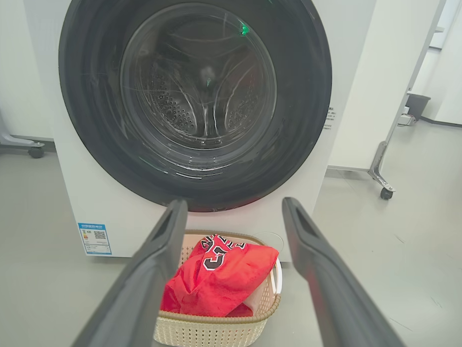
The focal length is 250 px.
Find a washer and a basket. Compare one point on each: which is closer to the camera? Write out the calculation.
Washer: pixel (186, 70), depth ≈ 49.4 cm
Basket: pixel (184, 330), depth ≈ 44.8 cm
Depths: 44.8 < 49.4
Answer: basket
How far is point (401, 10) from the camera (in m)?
0.922
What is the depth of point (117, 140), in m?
0.477
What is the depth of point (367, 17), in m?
0.422
